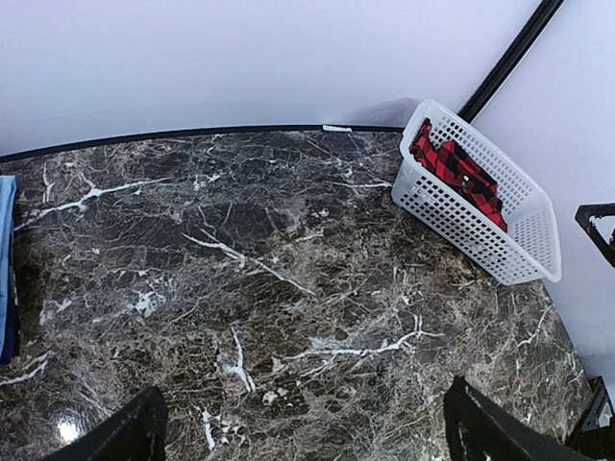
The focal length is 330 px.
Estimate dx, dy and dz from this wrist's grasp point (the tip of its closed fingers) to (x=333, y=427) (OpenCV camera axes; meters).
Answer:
(0.034, 0.151, 0.210)

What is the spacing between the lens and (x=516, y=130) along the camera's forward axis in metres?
0.642

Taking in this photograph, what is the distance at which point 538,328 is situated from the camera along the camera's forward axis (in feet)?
1.589

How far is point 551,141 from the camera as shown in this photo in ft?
1.867

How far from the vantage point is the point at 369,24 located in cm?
44.4

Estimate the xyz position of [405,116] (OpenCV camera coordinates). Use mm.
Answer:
(241, -259, 686)

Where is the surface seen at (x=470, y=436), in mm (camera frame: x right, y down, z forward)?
(50, 60, 75)

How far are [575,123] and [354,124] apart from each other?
1.637 feet

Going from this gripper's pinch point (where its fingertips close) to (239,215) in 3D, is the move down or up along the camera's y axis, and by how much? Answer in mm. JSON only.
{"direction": "up", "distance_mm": 74}

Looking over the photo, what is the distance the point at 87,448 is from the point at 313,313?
327 millimetres

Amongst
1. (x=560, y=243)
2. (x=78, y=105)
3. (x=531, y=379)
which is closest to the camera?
(x=78, y=105)

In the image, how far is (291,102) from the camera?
533 millimetres

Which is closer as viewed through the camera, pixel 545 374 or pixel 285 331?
pixel 285 331

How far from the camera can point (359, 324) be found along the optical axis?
1.251ft

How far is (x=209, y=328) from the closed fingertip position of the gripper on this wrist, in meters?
0.253

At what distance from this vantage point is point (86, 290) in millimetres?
295

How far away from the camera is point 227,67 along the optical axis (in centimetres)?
42.7

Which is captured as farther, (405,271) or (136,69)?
(405,271)

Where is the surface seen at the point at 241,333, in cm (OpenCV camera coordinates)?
(-6.0, 10.7, 33.1)

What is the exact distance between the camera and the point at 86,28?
282mm

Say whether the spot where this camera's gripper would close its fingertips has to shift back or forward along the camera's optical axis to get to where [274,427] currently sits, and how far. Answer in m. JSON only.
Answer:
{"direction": "forward", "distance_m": 0.193}

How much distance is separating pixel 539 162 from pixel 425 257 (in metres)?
0.429

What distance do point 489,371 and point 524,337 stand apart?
0.127m

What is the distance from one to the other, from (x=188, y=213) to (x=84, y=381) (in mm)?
230

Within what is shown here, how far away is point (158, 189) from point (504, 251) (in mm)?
501

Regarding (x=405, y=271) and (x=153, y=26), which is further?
(x=405, y=271)

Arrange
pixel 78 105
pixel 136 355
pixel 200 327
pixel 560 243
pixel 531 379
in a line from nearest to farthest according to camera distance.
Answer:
1. pixel 136 355
2. pixel 200 327
3. pixel 78 105
4. pixel 531 379
5. pixel 560 243
